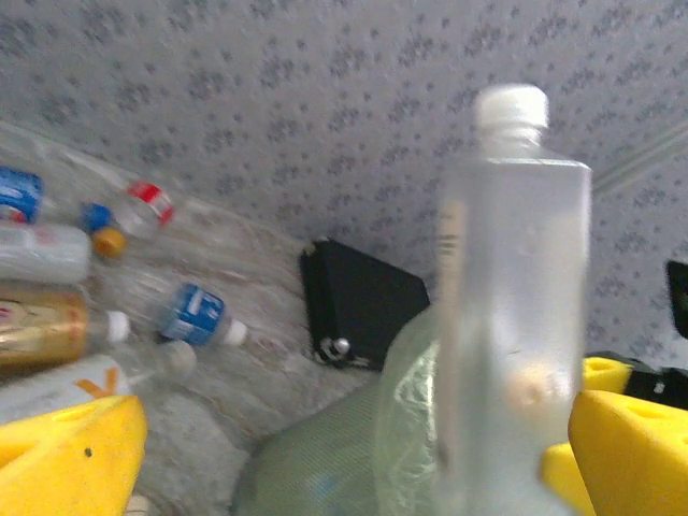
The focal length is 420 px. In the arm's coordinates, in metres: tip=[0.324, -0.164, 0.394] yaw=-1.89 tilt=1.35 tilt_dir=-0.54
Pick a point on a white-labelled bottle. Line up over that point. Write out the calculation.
White-labelled bottle: pixel (46, 253)
Spot straight below the gripper: below the image
Error right in the image ≈ -0.081 m
Error up in the image ≈ 0.235 m
Image right, in the arm's axes = (cos(yaw), sin(yaw)) = (cos(-1.89), sin(-1.89)) = (-0.314, -0.949)
Image up, in the arm's axes = (-sin(yaw), cos(yaw)) = (0.949, -0.314)
Move = error right × image right + error up × image up = -0.081 × (-0.314, -0.949) + 0.235 × (0.949, -0.314) = (0.248, 0.003) m
New position = tip + move = (0.324, -0.164) + (0.248, 0.003) = (0.572, -0.161) m
Distance to move = √(0.248² + 0.003²) = 0.248 m
Lined up to begin with (within 0.02 m)? 0.248 ≥ 0.02, so no
